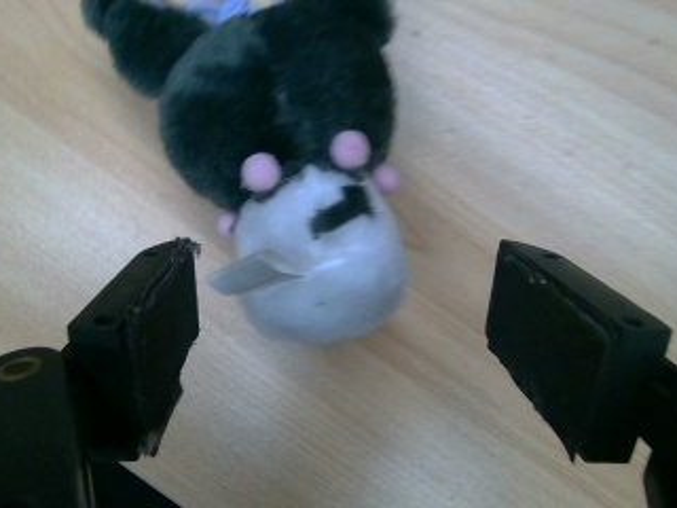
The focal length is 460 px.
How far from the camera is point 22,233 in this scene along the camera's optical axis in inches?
6.74

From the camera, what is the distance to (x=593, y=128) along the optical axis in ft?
0.550

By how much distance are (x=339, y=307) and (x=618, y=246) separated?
11.1cm

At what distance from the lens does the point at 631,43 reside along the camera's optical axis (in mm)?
167

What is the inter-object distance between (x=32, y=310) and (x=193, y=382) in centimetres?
7.0

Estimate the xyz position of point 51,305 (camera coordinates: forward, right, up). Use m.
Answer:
(0.172, -0.112, -0.020)

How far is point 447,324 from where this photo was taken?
170mm

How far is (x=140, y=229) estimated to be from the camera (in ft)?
0.560

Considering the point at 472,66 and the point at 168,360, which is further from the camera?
the point at 472,66

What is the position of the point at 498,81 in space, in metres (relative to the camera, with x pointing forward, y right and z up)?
(0.167, 0.056, 0.061)

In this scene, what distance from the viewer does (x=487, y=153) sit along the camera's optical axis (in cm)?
16.8

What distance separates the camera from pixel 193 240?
170 millimetres

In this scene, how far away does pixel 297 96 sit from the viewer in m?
0.123

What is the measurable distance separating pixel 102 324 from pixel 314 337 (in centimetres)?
6.9

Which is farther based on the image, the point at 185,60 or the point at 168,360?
the point at 185,60

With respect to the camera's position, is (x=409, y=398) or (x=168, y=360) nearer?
(x=168, y=360)

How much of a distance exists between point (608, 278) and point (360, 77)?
0.114 meters
